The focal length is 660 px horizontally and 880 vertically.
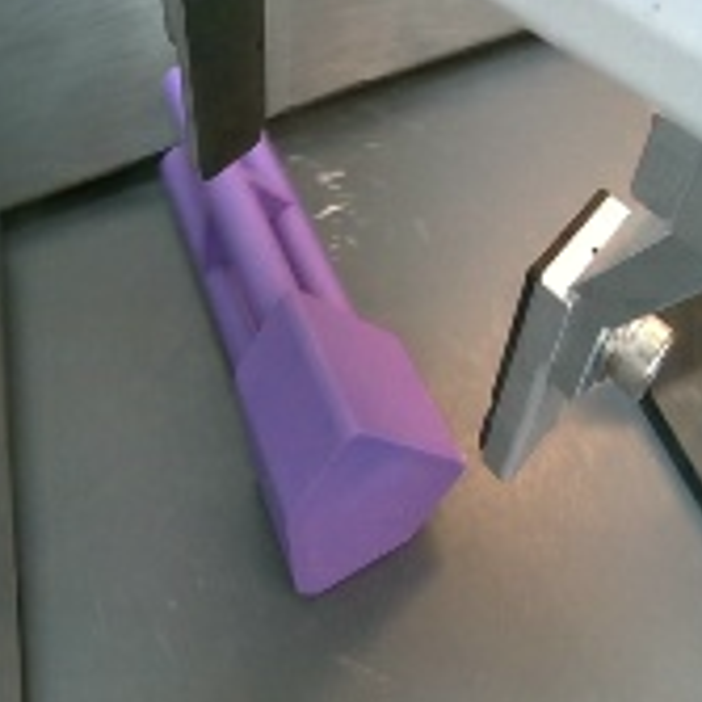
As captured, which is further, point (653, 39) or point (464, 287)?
point (464, 287)

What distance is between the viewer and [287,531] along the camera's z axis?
0.17 m

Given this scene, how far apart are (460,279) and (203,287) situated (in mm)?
98

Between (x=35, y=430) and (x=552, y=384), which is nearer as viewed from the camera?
(x=552, y=384)

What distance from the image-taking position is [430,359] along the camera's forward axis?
23.6cm

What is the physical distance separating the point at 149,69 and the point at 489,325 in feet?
0.52

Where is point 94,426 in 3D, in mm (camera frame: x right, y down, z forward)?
(-89, 20, 222)

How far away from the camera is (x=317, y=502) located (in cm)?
16.4

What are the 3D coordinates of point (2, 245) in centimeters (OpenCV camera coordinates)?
(-14.2, -3.2, 26.2)

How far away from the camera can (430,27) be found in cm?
29.9

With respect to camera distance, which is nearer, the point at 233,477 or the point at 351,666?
the point at 351,666

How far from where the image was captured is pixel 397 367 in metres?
0.20

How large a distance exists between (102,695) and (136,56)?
0.19 meters

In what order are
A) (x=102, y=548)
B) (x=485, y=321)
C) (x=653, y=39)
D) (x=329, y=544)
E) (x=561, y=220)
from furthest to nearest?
(x=561, y=220) > (x=485, y=321) > (x=102, y=548) > (x=329, y=544) > (x=653, y=39)

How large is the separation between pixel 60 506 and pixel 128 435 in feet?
0.09

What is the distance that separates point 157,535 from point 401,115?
0.18 meters

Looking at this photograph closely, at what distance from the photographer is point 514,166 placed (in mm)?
284

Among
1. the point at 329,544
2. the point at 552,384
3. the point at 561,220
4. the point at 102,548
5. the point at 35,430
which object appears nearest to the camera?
the point at 552,384

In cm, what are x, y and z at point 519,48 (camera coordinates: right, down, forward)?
(7.9, -10.6, 32.1)

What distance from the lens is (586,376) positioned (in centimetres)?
11.3

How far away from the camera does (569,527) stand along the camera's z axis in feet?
0.67

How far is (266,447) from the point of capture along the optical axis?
0.568 ft

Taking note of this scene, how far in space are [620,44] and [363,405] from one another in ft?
0.34
